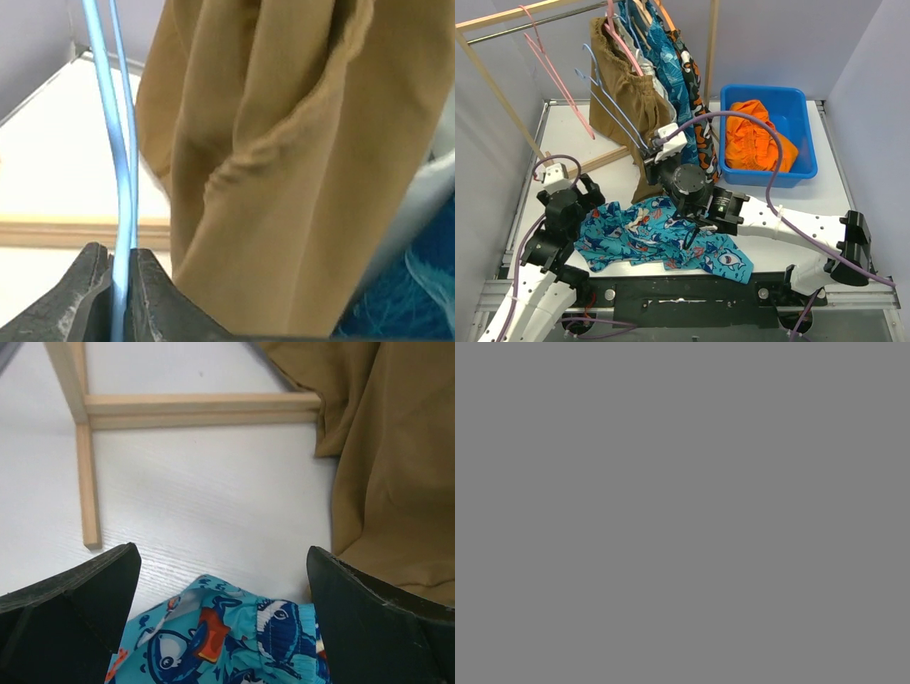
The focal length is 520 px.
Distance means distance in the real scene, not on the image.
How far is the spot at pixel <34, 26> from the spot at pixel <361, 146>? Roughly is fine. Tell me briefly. My estimate is 0.71 metres.
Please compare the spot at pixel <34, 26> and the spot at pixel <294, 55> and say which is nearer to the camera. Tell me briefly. The spot at pixel <294, 55> is closer.
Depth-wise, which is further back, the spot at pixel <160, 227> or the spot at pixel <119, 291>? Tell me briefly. The spot at pixel <160, 227>.
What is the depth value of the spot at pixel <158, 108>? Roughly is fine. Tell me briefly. Estimated at 0.61 metres.
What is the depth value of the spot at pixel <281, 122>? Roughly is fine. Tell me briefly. Roughly 0.14 metres.
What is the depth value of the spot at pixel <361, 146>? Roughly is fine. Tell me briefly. Approximately 0.19 metres.
